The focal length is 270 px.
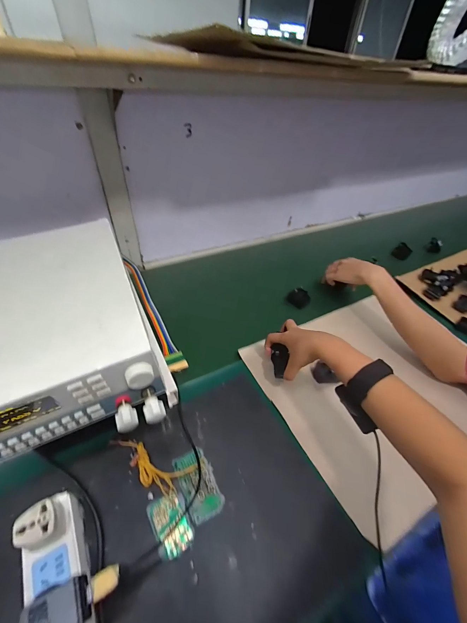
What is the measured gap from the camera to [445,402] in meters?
0.518

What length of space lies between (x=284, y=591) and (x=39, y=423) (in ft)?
1.082

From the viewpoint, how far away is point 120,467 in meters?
0.383

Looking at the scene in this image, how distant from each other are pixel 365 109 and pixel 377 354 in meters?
0.979

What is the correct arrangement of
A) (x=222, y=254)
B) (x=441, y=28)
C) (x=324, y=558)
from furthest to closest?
(x=441, y=28), (x=222, y=254), (x=324, y=558)

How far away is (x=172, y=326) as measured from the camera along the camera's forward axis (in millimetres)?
821

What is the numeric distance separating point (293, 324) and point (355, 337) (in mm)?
231

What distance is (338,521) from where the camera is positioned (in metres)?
0.354

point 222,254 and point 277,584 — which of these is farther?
point 222,254

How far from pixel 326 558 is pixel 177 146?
2.591 ft

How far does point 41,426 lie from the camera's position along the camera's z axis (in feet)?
0.938

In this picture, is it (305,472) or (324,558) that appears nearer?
(324,558)

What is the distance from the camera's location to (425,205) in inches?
50.90

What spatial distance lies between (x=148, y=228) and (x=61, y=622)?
0.701 meters

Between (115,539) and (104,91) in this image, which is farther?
(104,91)

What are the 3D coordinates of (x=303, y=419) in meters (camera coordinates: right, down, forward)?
(0.122, 0.186, 0.459)

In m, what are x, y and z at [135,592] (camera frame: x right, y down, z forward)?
(-0.109, 0.315, 0.297)

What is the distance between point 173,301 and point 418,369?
0.648m

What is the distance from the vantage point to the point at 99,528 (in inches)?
13.18

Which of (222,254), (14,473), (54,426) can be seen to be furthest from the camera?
(222,254)

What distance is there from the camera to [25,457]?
1.208 ft

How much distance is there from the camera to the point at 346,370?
34.4cm

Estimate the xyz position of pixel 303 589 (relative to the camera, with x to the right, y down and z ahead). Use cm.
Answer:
(8.0, 31.7, 30.3)
